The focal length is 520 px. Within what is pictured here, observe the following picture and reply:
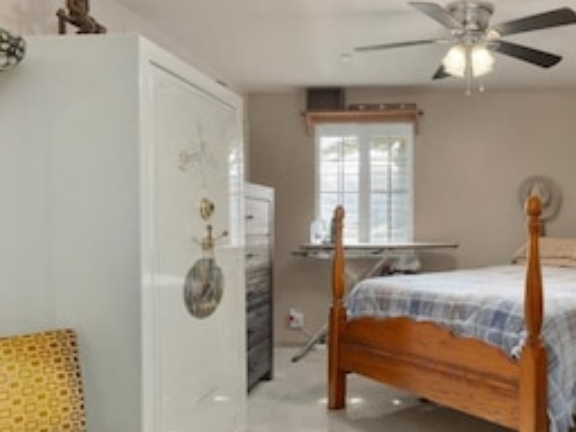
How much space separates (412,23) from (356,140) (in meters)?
1.85

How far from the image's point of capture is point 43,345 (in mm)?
1918

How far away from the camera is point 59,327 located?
2133 mm

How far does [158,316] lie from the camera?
7.09ft

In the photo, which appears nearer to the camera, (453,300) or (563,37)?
(453,300)

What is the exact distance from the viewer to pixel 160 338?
2179 mm

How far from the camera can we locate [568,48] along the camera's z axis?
3.32 meters

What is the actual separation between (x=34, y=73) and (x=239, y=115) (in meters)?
0.94

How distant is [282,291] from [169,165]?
10.1ft

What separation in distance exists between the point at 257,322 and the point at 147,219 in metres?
1.94

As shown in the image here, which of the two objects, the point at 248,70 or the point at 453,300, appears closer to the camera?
the point at 453,300

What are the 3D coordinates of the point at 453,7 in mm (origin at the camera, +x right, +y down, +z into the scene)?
(921, -1132, 2674)

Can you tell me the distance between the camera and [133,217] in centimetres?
205

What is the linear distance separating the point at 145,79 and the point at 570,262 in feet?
11.3

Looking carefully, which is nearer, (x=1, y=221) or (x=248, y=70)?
(x=1, y=221)

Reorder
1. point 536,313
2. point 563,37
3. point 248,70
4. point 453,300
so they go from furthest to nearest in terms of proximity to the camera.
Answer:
1. point 248,70
2. point 563,37
3. point 453,300
4. point 536,313

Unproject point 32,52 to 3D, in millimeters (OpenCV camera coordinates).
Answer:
(-865, -594, 2191)

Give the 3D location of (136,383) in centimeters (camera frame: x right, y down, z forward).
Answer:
(-50, 61, 206)

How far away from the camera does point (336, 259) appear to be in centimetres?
326

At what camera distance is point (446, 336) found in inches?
96.3

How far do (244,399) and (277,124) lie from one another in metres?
2.92

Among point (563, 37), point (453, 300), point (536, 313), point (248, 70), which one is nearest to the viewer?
point (536, 313)

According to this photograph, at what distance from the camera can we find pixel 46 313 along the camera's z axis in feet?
7.03
